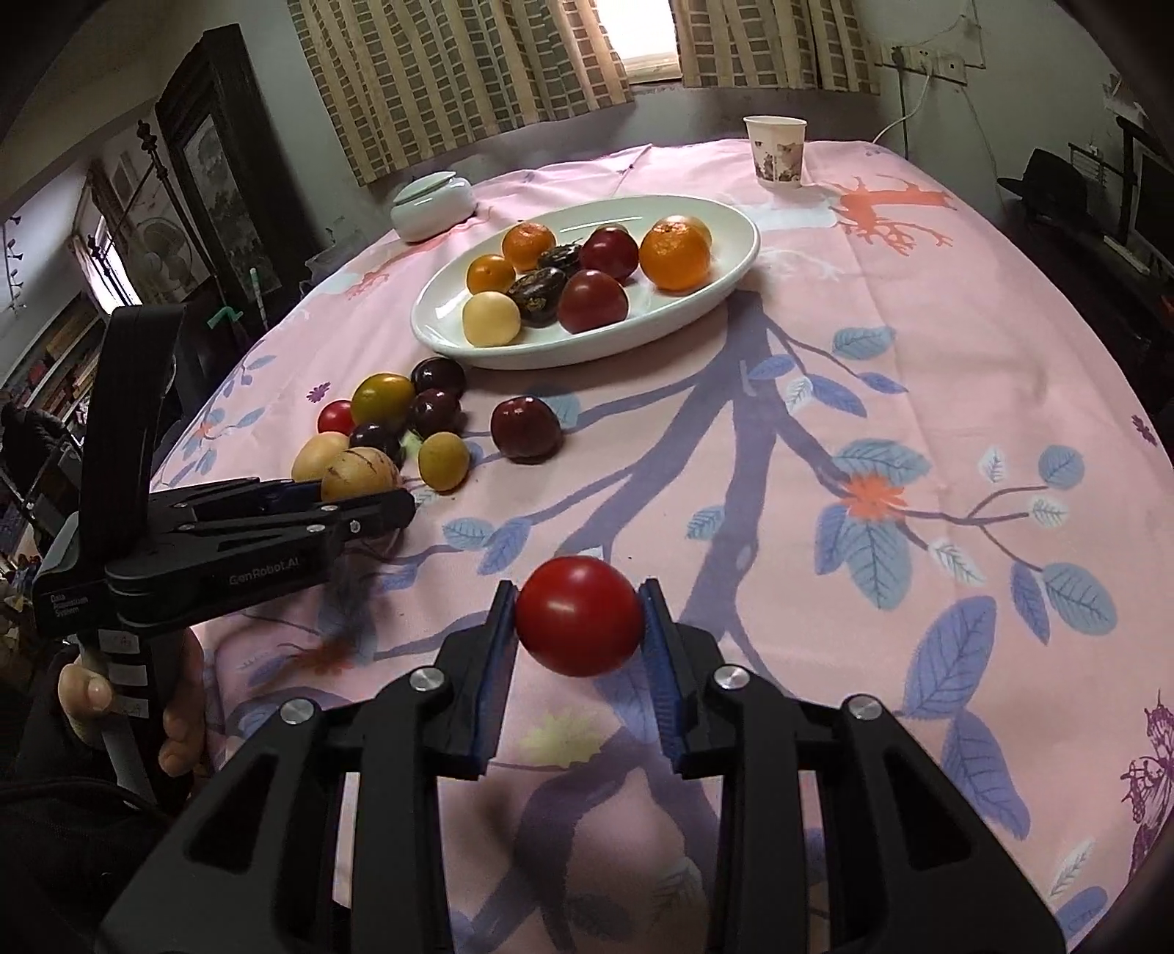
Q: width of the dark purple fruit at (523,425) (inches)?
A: approximately 1.2 inches
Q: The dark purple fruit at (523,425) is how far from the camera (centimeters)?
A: approximately 20.0 centimeters
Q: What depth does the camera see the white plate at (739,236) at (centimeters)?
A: approximately 27.0 centimeters
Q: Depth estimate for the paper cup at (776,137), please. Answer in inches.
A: approximately 13.5 inches
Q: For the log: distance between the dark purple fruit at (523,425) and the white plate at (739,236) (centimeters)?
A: approximately 21.3 centimeters
